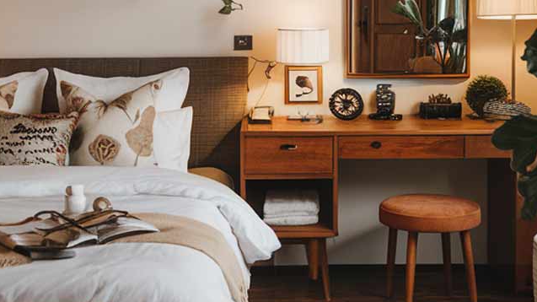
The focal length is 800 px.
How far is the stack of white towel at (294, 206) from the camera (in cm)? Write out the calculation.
Edge pixels: (263, 208), (319, 208)
Real size ≈ 26.2 cm
Size in pixels = 319 - 263 = 56 px
Distance = focal length * real size / size in pixels = 800 * 26.2 / 56 = 374.3 cm
